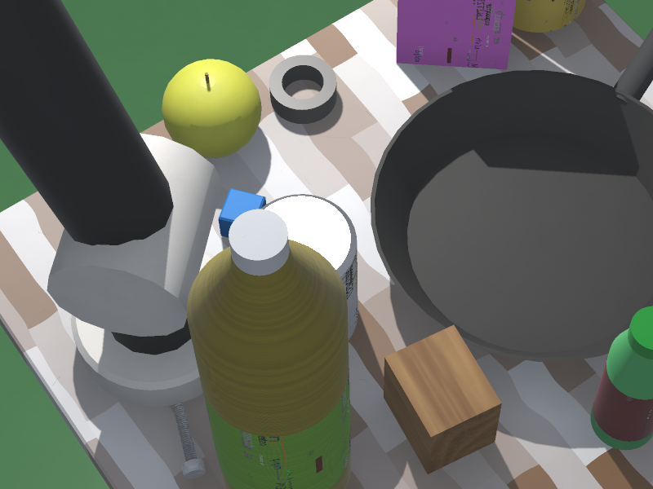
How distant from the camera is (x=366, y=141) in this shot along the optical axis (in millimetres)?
1191

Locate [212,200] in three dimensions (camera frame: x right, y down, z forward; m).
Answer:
(-0.072, -0.028, 0.998)

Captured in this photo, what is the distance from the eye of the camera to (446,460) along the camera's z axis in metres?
1.051

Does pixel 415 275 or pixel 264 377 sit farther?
pixel 415 275

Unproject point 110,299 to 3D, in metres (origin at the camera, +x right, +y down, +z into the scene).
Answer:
(-0.133, 0.034, 0.970)

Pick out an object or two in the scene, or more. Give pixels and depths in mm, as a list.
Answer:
- bolt (191, 459): 1054 mm
- block (441, 398): 1014 mm

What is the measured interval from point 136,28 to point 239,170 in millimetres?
1217

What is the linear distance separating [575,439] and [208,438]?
249 mm

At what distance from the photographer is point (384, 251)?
1096 millimetres

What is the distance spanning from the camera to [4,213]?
1166 millimetres

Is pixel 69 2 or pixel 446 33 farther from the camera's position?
pixel 69 2

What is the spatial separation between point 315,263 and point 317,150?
14.00 inches

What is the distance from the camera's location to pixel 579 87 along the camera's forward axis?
3.816ft

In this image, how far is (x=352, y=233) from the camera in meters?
1.025

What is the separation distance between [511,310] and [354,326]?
0.367ft

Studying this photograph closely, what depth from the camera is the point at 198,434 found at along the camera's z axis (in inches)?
42.29

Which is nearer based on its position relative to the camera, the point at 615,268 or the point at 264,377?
the point at 264,377

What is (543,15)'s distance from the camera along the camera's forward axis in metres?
1.212
